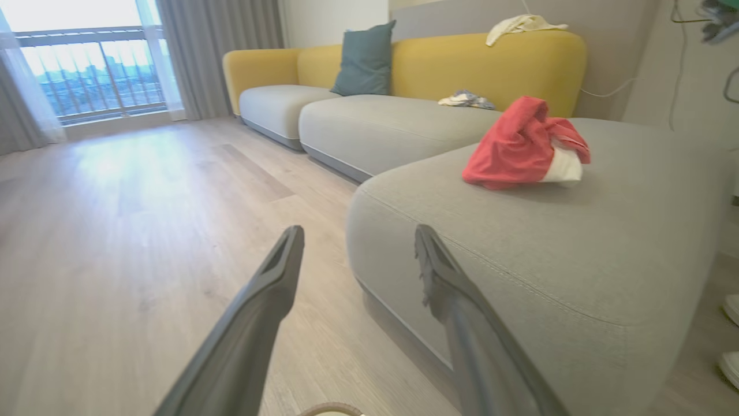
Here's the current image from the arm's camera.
**Give me the depth of the yellow sofa near (491, 63).
(1) 1.27 meters
(2) 0.80 meters**
(1) 1.27 meters

**How far are the yellow sofa near (491, 63) and the teal cushion near (364, 61) from each other?
(1) 2.56 meters
(2) 0.80 meters
(3) 1.43 meters
(4) 0.45 meters**
(2) 0.80 meters

**Estimate the camera's range to point (148, 226).
(1) 0.66 meters
(2) 1.14 meters**
(2) 1.14 meters

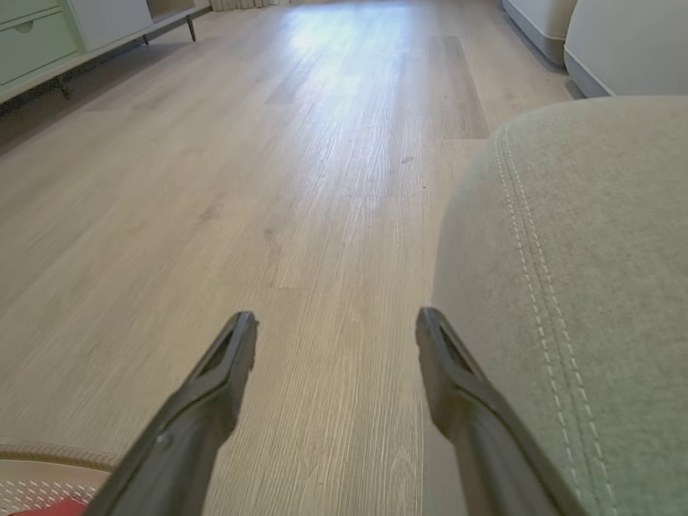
**Give me the depth of point (662, 343).
(1) 0.22 meters
(2) 0.14 meters**
(2) 0.14 meters

**How far are point (203, 231) and point (101, 107) from each other?
(1) 2.01 meters
(2) 1.09 meters**
(2) 1.09 meters

**Estimate the camera's range to point (304, 127).
(1) 1.90 meters
(2) 3.02 meters
(3) 0.76 meters
(4) 1.20 meters**
(4) 1.20 meters

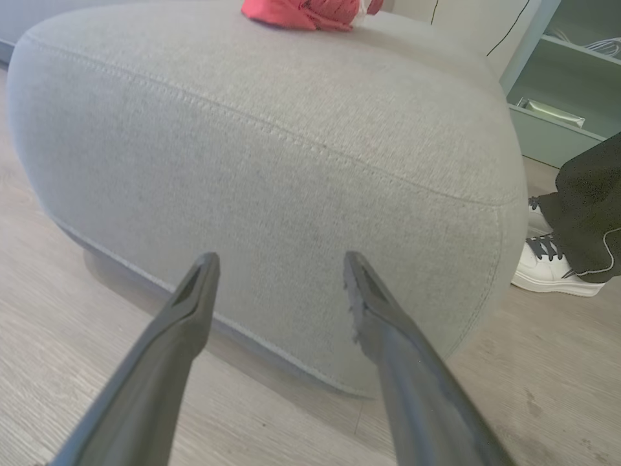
**Give me the depth of point (196, 186).
(1) 0.41 meters
(2) 0.26 meters
(3) 0.65 meters
(4) 0.16 meters**
(2) 0.26 meters

**How far are the seat near (266, 162) and point (541, 54) from each other?
(1) 2.66 meters
(2) 1.46 meters**
(2) 1.46 meters

**Estimate the camera's range to the seat near (266, 162).
(1) 0.11 meters
(2) 0.23 meters**
(2) 0.23 meters

